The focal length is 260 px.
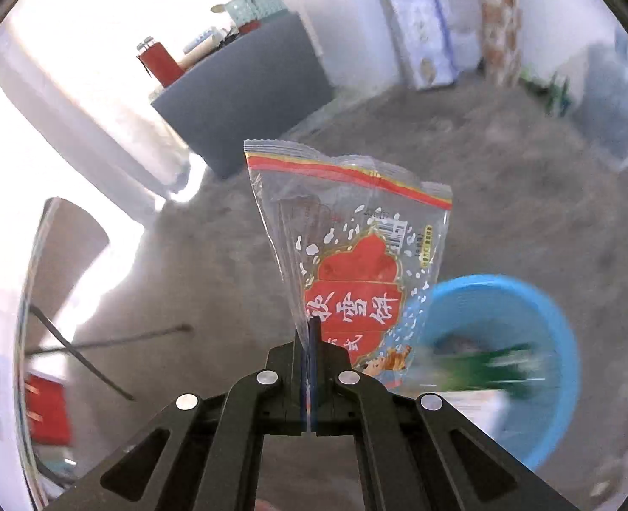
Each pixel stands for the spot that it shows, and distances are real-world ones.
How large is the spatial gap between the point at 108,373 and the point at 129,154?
836mm

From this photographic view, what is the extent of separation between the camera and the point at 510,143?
0.565 metres

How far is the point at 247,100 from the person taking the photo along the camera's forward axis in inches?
32.10

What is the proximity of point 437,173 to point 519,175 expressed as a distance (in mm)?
239

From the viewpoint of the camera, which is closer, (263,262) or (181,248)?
(263,262)

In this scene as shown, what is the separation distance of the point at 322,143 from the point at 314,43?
49.0cm

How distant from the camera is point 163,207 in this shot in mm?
923

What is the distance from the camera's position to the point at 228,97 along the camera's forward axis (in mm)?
767

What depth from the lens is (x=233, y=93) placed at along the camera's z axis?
0.766 meters

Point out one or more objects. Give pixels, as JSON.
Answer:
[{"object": "clear plastic snack bag", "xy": [355, 255]}, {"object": "blue basin", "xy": [559, 323]}]

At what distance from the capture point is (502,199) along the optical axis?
1.613 ft

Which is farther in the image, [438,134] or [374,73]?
[374,73]

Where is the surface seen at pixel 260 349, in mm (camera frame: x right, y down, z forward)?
(-109, 191, 507)

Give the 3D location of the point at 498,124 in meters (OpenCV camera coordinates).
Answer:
(0.594, -0.432, 0.618)

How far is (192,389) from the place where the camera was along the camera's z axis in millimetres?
504

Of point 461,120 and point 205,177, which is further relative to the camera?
point 205,177

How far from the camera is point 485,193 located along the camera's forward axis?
0.515 m

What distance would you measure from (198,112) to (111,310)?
2.554 feet
